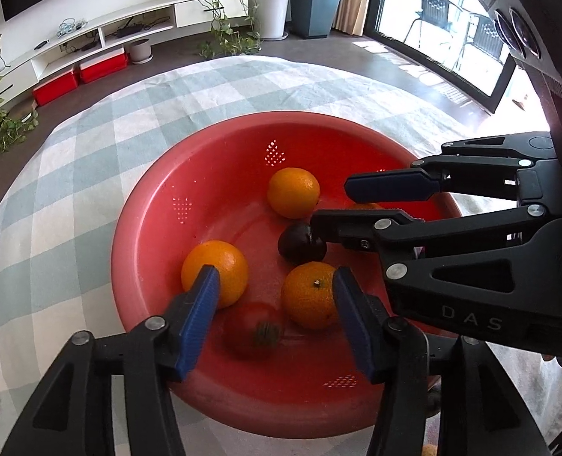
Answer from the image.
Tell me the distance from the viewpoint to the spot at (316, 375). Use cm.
11.8cm
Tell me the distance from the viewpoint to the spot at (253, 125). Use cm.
17.6cm
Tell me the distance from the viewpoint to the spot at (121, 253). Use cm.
11.0cm
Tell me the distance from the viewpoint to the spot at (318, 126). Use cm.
18.1cm
